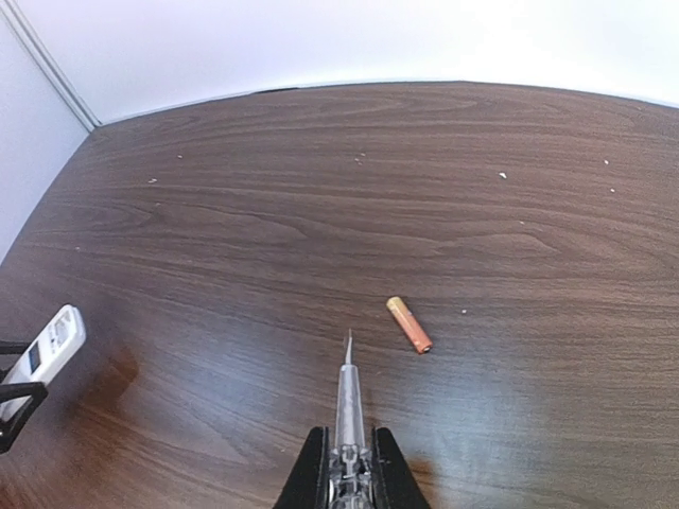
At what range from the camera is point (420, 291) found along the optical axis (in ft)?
0.84

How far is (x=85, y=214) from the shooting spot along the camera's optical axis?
432mm

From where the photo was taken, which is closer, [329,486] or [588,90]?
[329,486]

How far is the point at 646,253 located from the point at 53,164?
3.197ft

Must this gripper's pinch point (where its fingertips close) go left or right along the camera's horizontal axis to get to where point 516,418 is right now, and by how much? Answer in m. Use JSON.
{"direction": "right", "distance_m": 0.105}

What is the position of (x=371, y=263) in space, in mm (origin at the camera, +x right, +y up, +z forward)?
(21, -9, 278)

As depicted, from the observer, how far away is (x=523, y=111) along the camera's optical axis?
33.9 cm

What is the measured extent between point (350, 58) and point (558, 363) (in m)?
0.42

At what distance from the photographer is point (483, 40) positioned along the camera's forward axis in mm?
359

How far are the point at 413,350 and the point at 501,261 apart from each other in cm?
9.4

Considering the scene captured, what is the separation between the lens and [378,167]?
335 millimetres

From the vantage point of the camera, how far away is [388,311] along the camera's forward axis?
0.828 ft

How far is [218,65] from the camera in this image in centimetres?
48.1

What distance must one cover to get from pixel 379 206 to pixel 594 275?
18.7cm

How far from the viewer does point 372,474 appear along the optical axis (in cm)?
6.8

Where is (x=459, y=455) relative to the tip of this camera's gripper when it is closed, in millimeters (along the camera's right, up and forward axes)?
(68, -69, 95)

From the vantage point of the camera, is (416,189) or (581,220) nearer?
(581,220)

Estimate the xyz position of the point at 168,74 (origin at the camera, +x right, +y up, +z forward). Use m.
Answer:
(-0.301, 0.303, 0.512)

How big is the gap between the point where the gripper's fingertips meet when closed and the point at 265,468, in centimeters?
15.5

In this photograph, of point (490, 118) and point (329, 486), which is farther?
point (490, 118)

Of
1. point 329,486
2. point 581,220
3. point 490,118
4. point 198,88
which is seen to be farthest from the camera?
point 198,88

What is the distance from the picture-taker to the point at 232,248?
12.61 inches

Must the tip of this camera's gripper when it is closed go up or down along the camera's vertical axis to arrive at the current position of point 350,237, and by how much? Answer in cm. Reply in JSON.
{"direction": "up", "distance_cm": 6.7}

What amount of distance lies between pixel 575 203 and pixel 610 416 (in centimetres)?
17.6

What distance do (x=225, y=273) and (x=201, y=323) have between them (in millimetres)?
50

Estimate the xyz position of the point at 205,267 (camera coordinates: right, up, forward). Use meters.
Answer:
(-0.129, -0.014, 0.316)

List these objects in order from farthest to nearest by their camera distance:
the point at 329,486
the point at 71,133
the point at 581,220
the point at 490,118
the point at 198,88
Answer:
the point at 71,133
the point at 198,88
the point at 490,118
the point at 581,220
the point at 329,486
